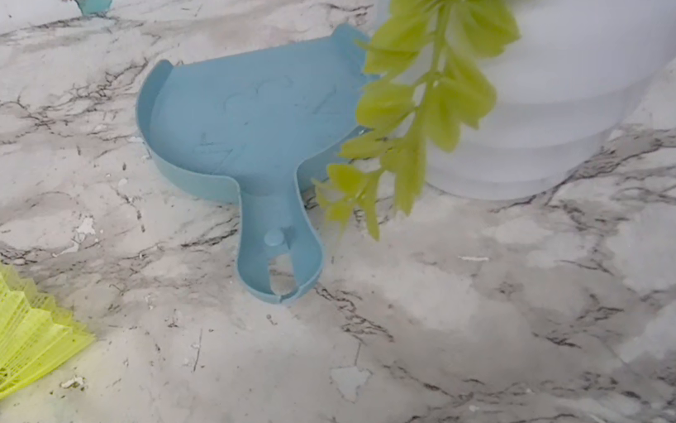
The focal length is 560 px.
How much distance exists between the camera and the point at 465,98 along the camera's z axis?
19.2 centimetres

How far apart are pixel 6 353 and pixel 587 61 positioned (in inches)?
9.36

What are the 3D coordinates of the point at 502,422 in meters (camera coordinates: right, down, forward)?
(0.061, 0.077, 0.232)

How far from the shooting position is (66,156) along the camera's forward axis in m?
0.328

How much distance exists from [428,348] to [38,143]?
0.264 metres

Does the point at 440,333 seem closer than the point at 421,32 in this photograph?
No

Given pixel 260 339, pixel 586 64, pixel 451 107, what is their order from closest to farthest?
pixel 451 107, pixel 586 64, pixel 260 339

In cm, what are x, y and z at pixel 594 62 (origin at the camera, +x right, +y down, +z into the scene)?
(8.0, -4.3, 22.7)

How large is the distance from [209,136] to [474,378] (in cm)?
18.9

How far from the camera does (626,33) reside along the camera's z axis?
0.717ft

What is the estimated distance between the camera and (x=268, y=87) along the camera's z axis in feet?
1.172

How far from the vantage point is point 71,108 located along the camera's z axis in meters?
0.357

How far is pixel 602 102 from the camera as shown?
24.9 cm

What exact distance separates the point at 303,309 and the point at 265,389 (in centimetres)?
4.2

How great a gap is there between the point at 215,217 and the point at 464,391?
14.4 cm

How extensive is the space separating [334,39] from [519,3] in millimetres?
191

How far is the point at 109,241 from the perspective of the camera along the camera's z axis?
0.287 meters

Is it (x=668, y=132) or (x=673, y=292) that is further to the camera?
(x=668, y=132)

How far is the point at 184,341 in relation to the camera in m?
0.249

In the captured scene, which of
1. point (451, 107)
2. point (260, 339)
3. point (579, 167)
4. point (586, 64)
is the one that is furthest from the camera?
point (579, 167)

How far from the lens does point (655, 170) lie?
0.314 metres

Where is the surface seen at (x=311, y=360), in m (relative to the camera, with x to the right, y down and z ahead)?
(-0.012, 0.061, 0.246)

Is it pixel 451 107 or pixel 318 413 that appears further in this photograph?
pixel 318 413
